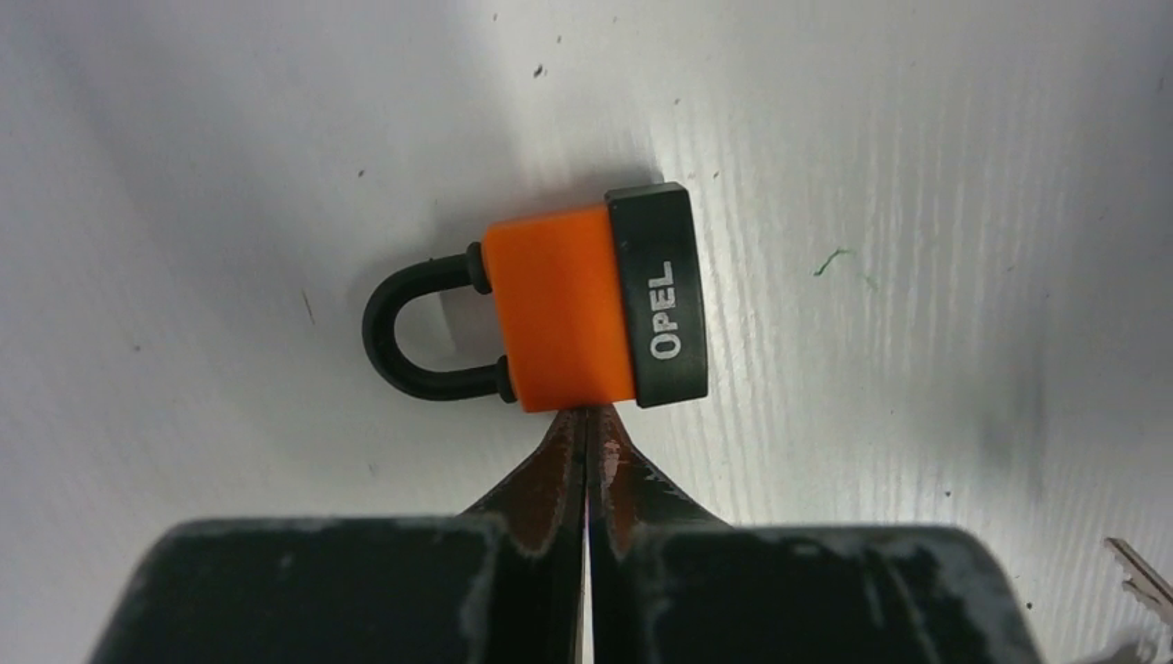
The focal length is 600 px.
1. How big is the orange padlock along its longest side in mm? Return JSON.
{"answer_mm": 73}
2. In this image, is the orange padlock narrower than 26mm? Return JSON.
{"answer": false}
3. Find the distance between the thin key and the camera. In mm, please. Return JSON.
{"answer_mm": 202}
